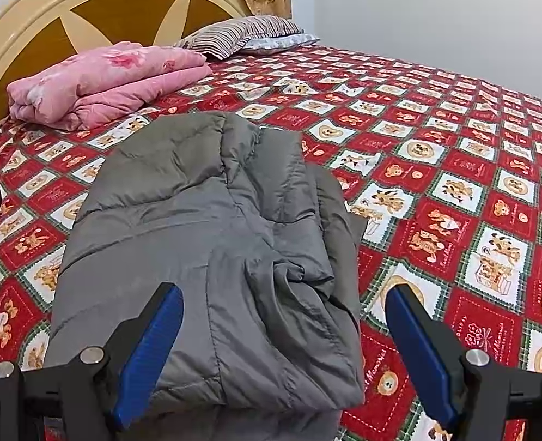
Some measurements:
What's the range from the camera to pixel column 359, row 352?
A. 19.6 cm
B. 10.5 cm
A
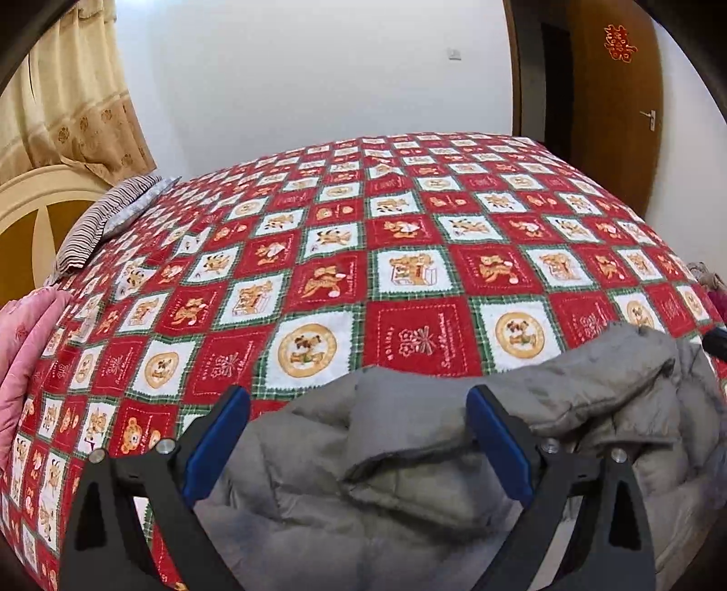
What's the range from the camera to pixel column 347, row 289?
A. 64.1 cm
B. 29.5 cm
B
